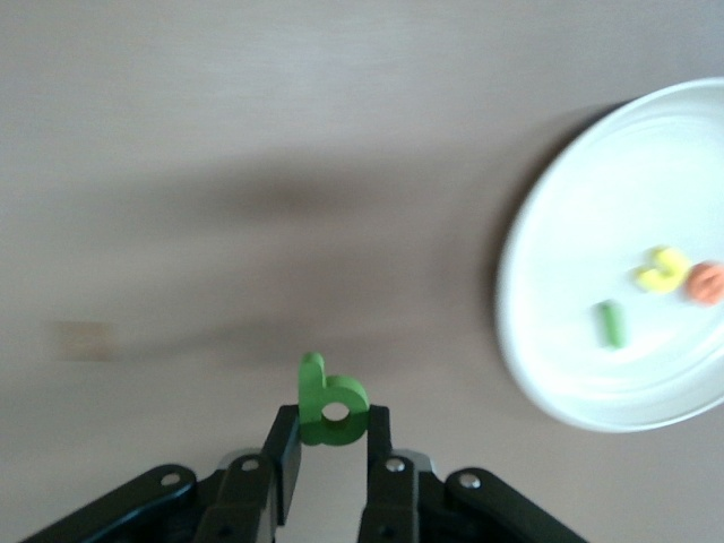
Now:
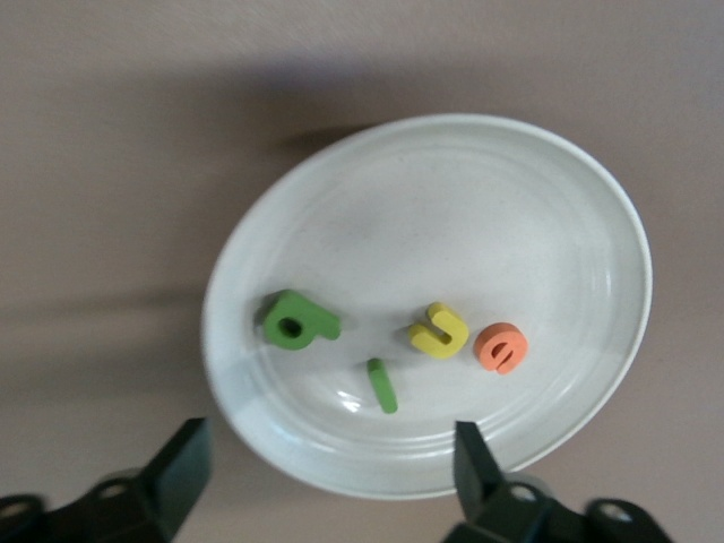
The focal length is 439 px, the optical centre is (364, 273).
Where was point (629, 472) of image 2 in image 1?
out of view
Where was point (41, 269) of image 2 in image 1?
[355, 241]
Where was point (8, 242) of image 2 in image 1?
[336, 219]
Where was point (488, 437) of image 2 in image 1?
[702, 367]
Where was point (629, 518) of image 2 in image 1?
on the gripper
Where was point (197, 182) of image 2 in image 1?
[484, 157]
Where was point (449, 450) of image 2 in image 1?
[669, 383]
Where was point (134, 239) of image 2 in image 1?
[430, 208]
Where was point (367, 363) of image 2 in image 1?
[602, 305]
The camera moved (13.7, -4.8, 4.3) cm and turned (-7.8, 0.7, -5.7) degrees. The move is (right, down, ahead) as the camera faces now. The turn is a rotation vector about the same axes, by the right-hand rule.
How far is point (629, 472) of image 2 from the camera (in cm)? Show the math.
In image 1: out of view, so can't triangulate
Depth by eye: about 28.3 cm
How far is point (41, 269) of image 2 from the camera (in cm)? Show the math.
In image 1: (355, 241)
Lens distortion: small
Without the rotation = (355, 241) rotated by (7.8, -0.7, 5.7) degrees = (356, 179)
Shift in x = 356 - 41 = 315 px
Pixels from centre = 356 - 364 = -8 px
Depth = (focal length * move right - pixels from centre * move ahead) / shift = (439 * 13.7 - (-8) * 4.3) / 315 = (6014.3 - (-34.4)) / 315 = 6048.7 / 315 = 19.2 cm
